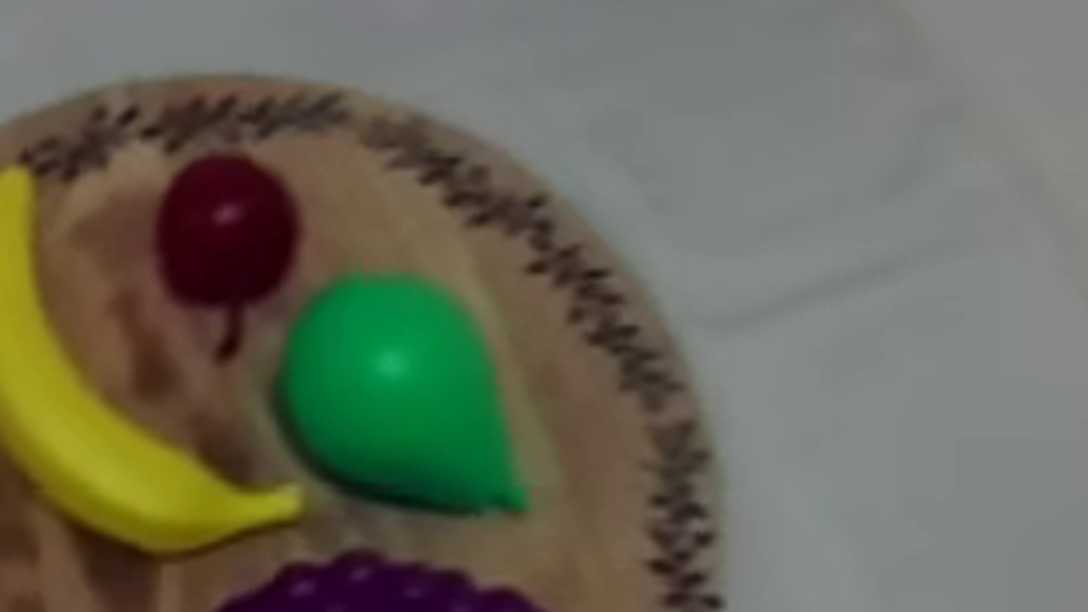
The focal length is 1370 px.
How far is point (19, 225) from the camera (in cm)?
39.5
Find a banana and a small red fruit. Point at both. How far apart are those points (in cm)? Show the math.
Banana: at (110, 473), depth ~ 37.3 cm
Small red fruit: at (225, 218), depth ~ 40.7 cm
Gap across the image ~ 8.3 cm
Depth gap = 40.7 - 37.3 = 3.4 cm
Distance = sqrt(gap across the image**2 + depth gap**2) = sqrt(8.3**2 + 3.4**2) = 9.0 cm
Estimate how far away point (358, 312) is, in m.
0.39
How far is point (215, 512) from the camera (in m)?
0.39
